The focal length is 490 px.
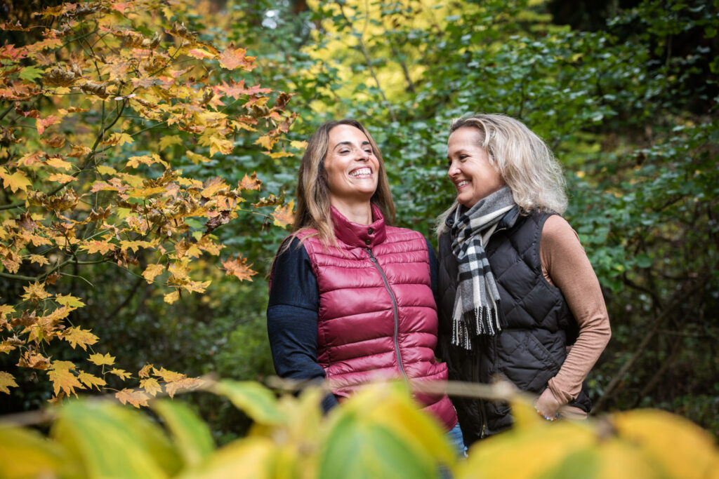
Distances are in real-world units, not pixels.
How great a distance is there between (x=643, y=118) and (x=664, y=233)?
1866 millimetres

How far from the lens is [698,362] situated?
5121mm

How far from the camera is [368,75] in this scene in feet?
17.2

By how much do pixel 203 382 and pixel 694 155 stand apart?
3762mm

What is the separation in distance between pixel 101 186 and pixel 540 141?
184cm

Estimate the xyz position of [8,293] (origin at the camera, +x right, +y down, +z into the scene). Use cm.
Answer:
(-288, 44, 404)

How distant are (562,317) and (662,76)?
336 cm

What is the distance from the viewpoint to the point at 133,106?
216 centimetres

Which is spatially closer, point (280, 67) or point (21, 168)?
point (21, 168)

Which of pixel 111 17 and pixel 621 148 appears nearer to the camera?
pixel 111 17

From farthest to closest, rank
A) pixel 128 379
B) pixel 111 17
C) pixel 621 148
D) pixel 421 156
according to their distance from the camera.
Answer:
1. pixel 621 148
2. pixel 128 379
3. pixel 421 156
4. pixel 111 17

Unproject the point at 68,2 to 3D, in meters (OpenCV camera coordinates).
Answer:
(-1.29, -1.06, 2.18)

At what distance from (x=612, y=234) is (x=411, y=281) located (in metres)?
2.40

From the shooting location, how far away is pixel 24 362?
1765 millimetres

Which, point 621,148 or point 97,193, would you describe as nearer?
point 97,193

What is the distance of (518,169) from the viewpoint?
2.03 metres

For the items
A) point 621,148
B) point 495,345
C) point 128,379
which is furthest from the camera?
point 621,148

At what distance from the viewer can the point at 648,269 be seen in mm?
4895

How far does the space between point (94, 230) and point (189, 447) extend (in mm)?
2005

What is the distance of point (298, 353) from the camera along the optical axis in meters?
1.74

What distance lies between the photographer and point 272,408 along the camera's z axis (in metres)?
0.48

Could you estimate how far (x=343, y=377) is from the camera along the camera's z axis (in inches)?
70.2

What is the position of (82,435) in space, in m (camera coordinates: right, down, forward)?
(-0.23, 0.16, 0.41)
